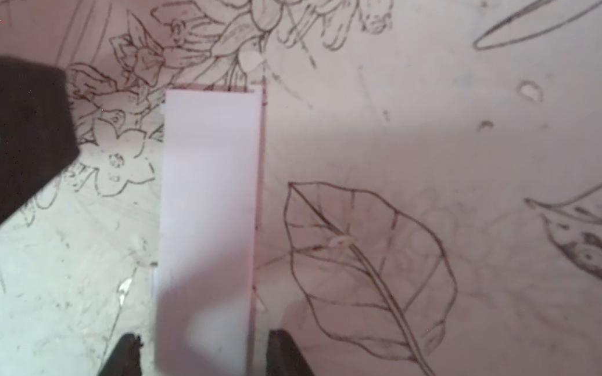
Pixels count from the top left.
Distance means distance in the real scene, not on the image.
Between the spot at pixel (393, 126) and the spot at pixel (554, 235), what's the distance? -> 39 mm
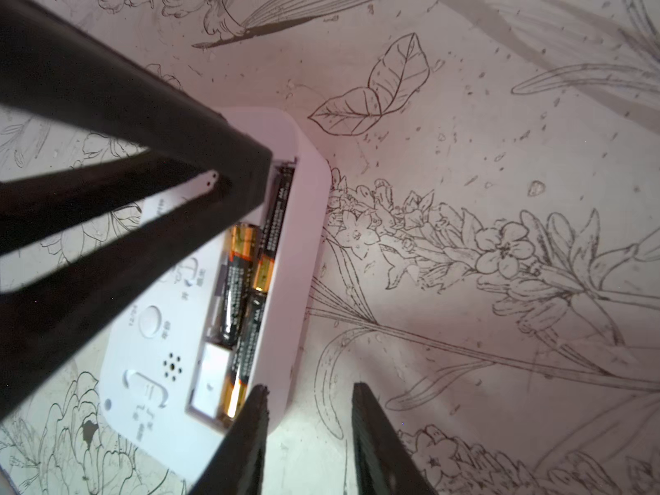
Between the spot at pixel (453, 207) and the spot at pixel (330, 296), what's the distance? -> 69 mm
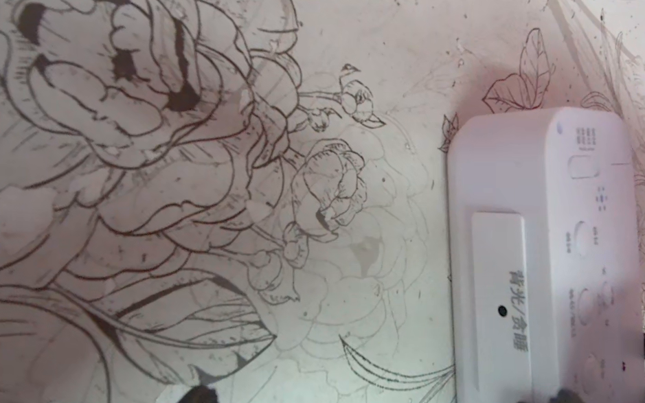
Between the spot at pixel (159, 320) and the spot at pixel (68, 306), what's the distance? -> 20 mm
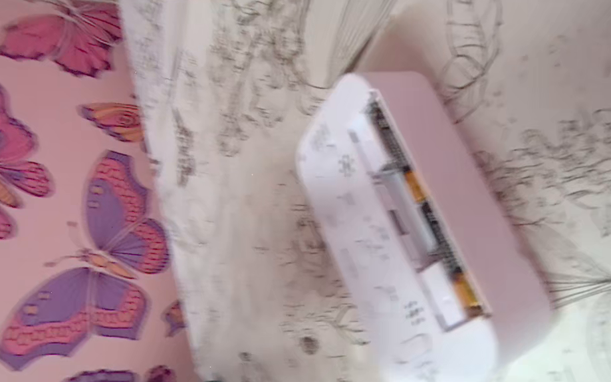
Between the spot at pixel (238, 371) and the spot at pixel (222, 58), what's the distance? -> 307 mm
